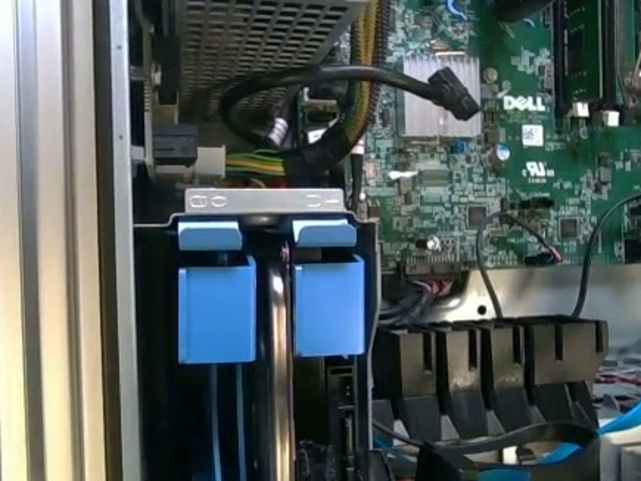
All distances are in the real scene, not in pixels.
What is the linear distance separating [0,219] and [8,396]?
9.1 centimetres

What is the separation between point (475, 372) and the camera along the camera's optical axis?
0.805 ft

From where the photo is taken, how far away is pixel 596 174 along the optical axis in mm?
348

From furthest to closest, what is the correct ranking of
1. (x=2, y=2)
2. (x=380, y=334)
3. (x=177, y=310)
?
(x=2, y=2), (x=380, y=334), (x=177, y=310)

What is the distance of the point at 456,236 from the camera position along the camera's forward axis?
32.6 cm

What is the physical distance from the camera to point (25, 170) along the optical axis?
0.293 meters

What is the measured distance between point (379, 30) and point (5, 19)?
19.8 centimetres

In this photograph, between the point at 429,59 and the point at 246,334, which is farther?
the point at 429,59

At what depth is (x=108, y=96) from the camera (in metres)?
0.137

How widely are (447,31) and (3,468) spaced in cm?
33.2

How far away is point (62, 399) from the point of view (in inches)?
11.67

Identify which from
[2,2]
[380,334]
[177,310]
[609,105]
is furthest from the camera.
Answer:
[609,105]

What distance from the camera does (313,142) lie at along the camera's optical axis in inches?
9.99

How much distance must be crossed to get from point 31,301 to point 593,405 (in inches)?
10.78

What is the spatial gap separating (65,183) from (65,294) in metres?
0.058

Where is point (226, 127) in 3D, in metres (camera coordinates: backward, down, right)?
(-0.273, -0.053, -0.045)

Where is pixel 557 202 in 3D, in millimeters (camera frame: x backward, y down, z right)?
(-342, -22, 138)

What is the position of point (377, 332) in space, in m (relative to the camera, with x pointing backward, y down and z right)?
(-0.256, 0.041, 0.025)

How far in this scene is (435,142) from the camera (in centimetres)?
31.6

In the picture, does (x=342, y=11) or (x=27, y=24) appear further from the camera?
(x=27, y=24)

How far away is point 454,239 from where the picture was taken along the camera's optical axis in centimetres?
32.6

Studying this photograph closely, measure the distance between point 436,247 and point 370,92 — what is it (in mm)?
117

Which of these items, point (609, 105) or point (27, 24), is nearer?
point (27, 24)
